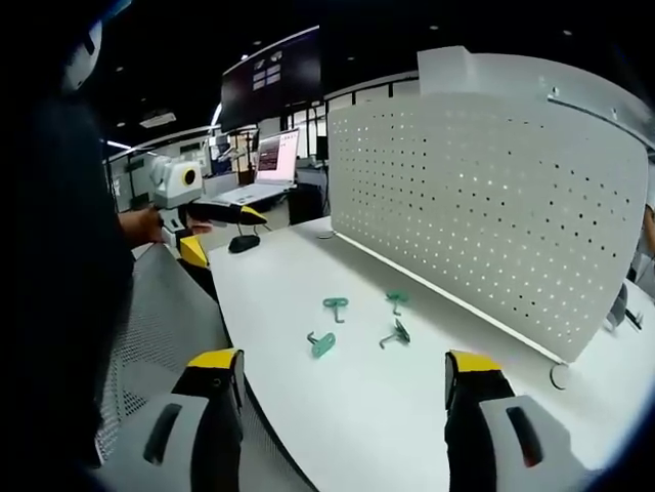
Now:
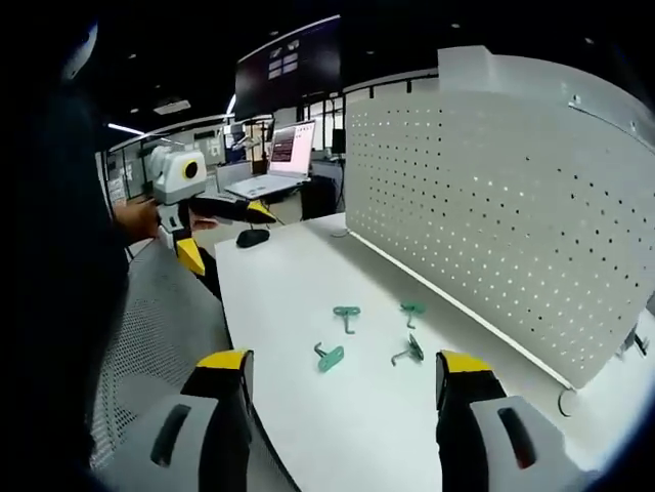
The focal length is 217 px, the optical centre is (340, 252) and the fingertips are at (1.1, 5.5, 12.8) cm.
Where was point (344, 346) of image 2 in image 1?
[334, 333]
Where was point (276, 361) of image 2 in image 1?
[272, 351]
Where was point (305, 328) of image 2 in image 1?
[297, 319]
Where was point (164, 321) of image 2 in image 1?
[168, 317]
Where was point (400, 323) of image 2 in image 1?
[387, 311]
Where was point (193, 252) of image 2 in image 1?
[196, 248]
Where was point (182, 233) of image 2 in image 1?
[184, 232]
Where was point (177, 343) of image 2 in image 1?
[181, 338]
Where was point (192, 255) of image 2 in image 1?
[196, 250]
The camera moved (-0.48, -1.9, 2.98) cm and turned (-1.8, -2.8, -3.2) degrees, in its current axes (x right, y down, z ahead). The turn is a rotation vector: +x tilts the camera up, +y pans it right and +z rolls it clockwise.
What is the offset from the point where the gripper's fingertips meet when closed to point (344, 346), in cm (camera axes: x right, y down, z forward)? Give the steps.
Match in image 1: (334, 333)
Lens distortion: small
Without the rotation = (334, 333) rotated by (1.8, 2.8, 3.2) degrees = (340, 325)
Parallax in y = 325 − 346 = -21 px
Pixels from centre = 325 − 252 = 73 px
Depth = (focal length × move down − pixels from centre × move ahead) / parallax = (217 × (-1.9) − 73 × 2.98) / (-21) = (-412.3 − 217.54) / (-21) = -629.84 / (-21) = 30.0 cm
Right of the camera ≈ 0.6 cm
Down from the camera ≈ 14.0 cm
Offset = (right, down, depth) − fingertips = (0.6, 14.0, 30.0) − (1.1, 5.5, 12.8) = (-0.5, 8.5, 17.2) cm
Between the fingers? no
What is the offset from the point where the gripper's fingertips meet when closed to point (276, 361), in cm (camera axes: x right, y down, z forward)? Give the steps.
Match in image 1: (272, 351)
Lens distortion: too large to triangulate
Depth by eye ≈ 26.6 cm
Right of the camera ≈ -8.8 cm
Down from the camera ≈ 15.2 cm
Offset = (right, down, depth) − fingertips = (-8.8, 15.2, 26.6) − (1.1, 5.5, 12.8) = (-9.9, 9.7, 13.8) cm
Between the fingers? no
